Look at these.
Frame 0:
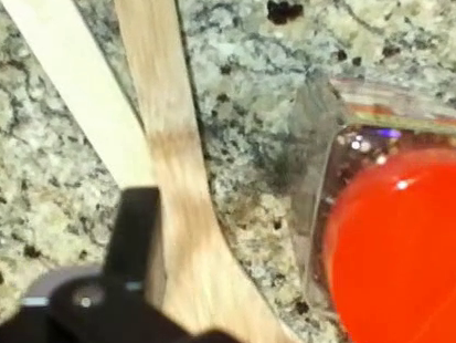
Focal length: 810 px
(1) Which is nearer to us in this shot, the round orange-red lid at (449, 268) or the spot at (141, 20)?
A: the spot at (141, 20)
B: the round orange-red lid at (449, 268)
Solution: B
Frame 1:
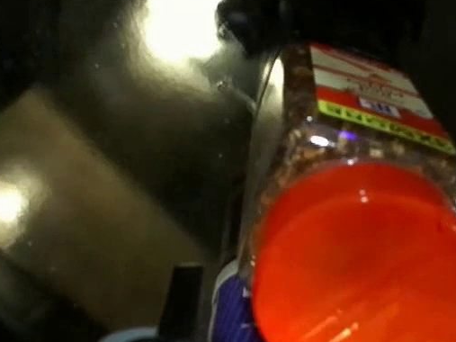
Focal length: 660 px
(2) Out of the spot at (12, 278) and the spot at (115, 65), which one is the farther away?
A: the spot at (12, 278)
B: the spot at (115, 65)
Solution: A
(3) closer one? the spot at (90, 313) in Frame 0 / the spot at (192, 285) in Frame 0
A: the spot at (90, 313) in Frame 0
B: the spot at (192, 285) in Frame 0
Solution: A
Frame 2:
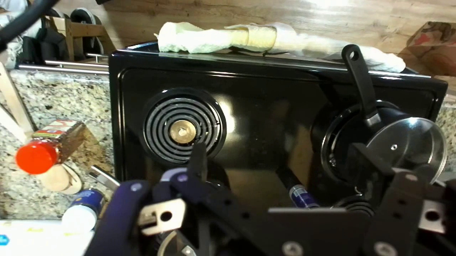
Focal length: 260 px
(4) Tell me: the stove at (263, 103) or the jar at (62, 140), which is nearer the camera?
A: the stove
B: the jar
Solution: B
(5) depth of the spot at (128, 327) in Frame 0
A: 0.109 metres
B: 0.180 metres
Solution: A
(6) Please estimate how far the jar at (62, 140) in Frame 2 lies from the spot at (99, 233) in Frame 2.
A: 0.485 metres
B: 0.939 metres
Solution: A
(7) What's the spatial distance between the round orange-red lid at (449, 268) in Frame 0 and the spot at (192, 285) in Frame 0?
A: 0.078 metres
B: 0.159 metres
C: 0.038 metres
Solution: B
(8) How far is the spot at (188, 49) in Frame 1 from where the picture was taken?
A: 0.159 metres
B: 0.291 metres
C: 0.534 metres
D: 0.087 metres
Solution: B
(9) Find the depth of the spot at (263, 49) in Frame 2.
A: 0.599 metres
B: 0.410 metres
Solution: A
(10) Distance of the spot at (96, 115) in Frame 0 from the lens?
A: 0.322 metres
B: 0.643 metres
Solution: A
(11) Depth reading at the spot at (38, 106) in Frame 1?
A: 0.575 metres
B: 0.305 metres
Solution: B
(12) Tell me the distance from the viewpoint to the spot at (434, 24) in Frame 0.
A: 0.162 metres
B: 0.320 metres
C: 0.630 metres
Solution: B
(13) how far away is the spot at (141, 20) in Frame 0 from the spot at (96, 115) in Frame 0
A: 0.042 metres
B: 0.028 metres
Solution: A
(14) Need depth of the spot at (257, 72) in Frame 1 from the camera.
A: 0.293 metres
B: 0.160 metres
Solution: A
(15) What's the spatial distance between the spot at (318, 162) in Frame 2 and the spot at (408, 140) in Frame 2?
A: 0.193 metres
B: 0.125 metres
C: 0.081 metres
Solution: A
